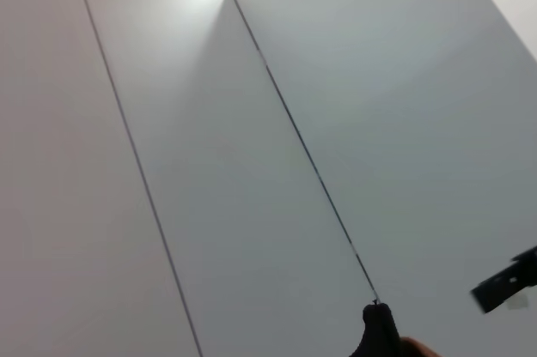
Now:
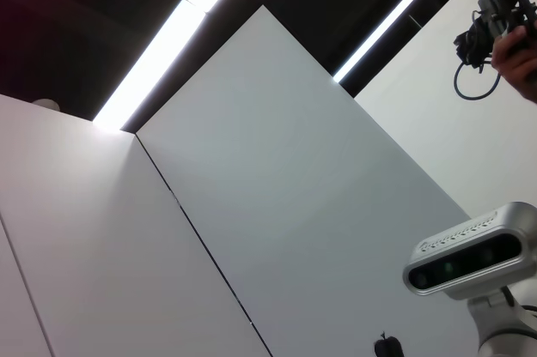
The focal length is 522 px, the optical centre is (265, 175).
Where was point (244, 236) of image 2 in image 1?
[325, 102]
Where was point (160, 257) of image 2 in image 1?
[243, 111]
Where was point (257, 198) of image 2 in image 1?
[343, 65]
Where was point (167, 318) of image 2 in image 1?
[244, 166]
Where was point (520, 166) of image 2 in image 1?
out of view
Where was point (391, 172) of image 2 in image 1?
[490, 49]
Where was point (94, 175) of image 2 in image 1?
[188, 25]
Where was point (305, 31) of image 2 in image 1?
out of view
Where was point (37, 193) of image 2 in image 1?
[135, 35]
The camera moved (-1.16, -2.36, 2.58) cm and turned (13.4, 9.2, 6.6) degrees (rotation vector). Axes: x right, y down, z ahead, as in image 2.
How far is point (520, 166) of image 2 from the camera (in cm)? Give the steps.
Same point in image 1: out of view, so can't triangulate
Depth by eye ≈ 155.6 cm
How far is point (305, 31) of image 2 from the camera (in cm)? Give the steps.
Same point in image 1: out of view, so can't triangulate
Depth by eye ≈ 328.4 cm
